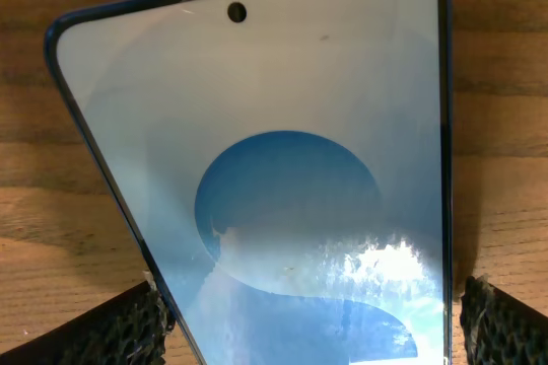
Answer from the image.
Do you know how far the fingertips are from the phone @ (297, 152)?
about 0.045 m
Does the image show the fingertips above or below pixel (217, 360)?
above
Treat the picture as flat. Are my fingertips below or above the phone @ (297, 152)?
below
